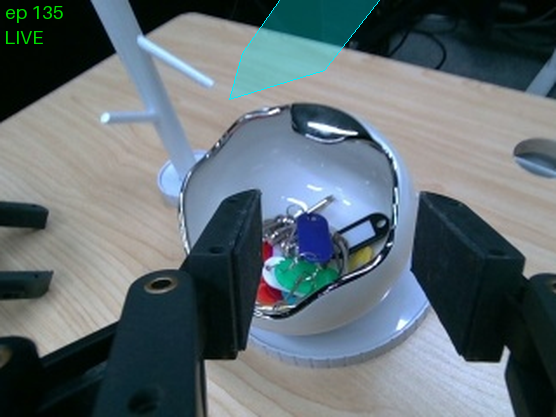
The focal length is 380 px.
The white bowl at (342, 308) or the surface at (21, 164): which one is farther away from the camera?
The surface at (21, 164) sits farther back.

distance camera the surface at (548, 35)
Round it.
Maybe 150 centimeters.

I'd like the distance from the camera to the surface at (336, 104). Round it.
39 centimeters.

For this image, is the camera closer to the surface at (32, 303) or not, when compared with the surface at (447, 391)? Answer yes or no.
no

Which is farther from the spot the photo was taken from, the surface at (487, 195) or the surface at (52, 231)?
The surface at (52, 231).

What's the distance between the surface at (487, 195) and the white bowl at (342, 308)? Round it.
roughly 18 centimeters

